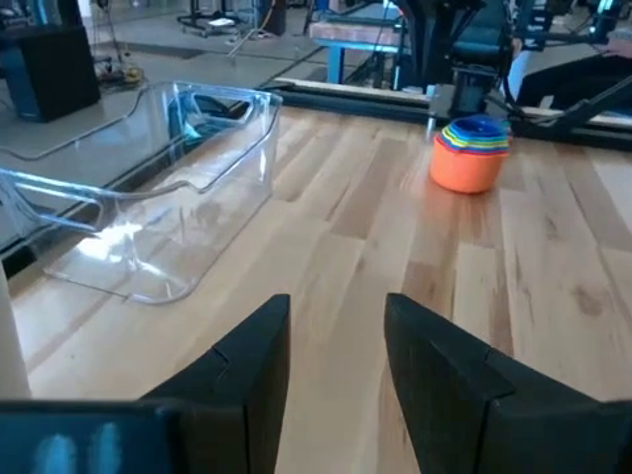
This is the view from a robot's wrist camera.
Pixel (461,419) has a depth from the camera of 2.7 inches.
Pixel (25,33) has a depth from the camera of 114.0 inches.
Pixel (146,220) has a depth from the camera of 12.2 inches.
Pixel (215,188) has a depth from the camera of 13.5 inches.
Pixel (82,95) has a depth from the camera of 131.8 inches.
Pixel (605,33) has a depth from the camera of 59.8 inches.
